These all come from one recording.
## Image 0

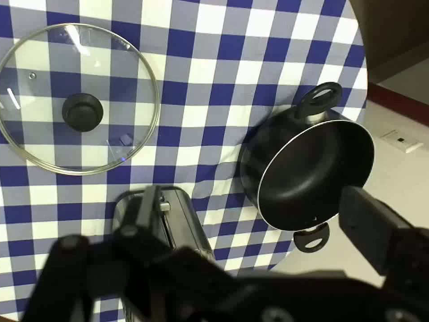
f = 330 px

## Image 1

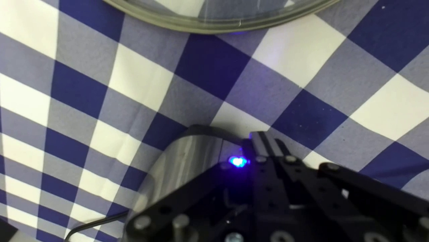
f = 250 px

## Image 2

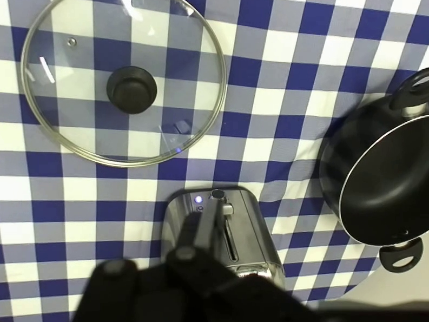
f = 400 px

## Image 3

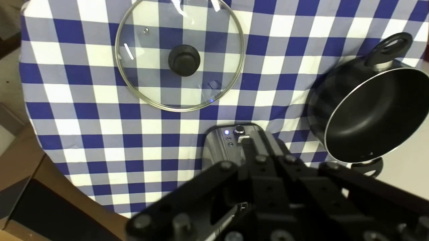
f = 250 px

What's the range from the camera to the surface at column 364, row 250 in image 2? The distance from the camera to the surface at column 364, row 250 in image 2 is 774mm.
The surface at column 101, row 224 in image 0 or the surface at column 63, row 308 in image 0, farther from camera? Comparing the surface at column 101, row 224 in image 0 with the surface at column 63, row 308 in image 0, the object at greater depth is the surface at column 101, row 224 in image 0.
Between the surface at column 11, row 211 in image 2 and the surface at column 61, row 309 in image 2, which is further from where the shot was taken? Of the surface at column 61, row 309 in image 2 and the surface at column 11, row 211 in image 2, the one farther from the camera is the surface at column 61, row 309 in image 2.
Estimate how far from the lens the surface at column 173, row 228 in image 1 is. Measured from the camera, the surface at column 173, row 228 in image 1 is 84mm away.
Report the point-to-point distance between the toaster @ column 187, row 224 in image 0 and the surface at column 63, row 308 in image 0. The estimated distance from the surface at column 63, row 308 in image 0 to the toaster @ column 187, row 224 in image 0 is 475mm.
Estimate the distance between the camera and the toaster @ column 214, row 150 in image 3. The camera sees the toaster @ column 214, row 150 in image 3 at a depth of 550mm.
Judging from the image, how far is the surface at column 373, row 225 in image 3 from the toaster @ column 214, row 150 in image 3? As the crow flies, the surface at column 373, row 225 in image 3 to the toaster @ column 214, row 150 in image 3 is 476mm.
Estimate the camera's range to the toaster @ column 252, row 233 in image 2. The image puts the toaster @ column 252, row 233 in image 2 at a depth of 540mm.
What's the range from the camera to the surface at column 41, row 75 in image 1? Relative to the camera, the surface at column 41, row 75 in image 1 sits at a depth of 202mm.
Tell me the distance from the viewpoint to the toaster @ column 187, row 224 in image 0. The camera depth at the toaster @ column 187, row 224 in image 0 is 546mm.
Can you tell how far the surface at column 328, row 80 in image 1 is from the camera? The surface at column 328, row 80 in image 1 has a depth from the camera of 168mm.
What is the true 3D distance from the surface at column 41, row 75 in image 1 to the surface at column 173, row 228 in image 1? From the surface at column 41, row 75 in image 1 to the surface at column 173, row 228 in image 1 it is 189mm.
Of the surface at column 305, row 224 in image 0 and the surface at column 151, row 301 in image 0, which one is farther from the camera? Comparing the surface at column 151, row 301 in image 0 with the surface at column 305, row 224 in image 0, the object at greater depth is the surface at column 305, row 224 in image 0.
